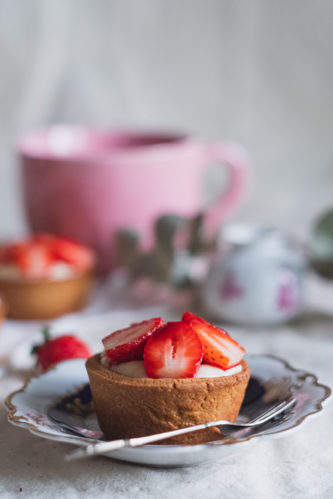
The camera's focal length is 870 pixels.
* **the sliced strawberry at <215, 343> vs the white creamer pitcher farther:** white creamer pitcher
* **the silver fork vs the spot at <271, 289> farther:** spot at <271, 289>
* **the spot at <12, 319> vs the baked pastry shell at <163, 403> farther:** spot at <12, 319>
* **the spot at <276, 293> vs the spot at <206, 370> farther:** spot at <276, 293>
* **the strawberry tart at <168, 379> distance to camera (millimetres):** 394
